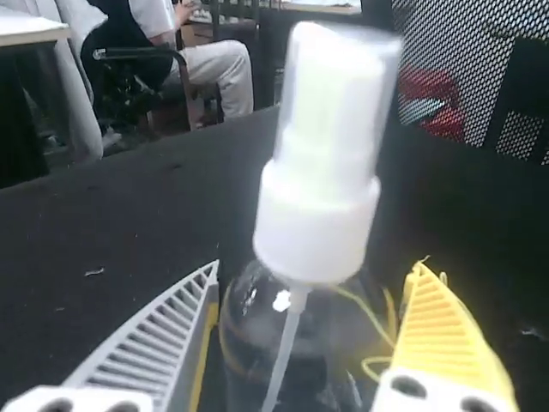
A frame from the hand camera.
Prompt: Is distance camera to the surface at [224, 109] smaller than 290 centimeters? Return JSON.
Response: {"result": true}

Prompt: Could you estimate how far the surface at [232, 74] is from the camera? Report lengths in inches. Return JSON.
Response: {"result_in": 51.3}

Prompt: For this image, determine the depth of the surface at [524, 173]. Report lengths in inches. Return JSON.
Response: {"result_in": 13.8}

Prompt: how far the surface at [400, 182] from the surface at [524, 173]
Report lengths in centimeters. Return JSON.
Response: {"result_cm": 11.6}

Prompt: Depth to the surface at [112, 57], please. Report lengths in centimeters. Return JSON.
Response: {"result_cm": 108.7}

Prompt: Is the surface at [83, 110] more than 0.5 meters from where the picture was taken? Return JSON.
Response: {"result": true}

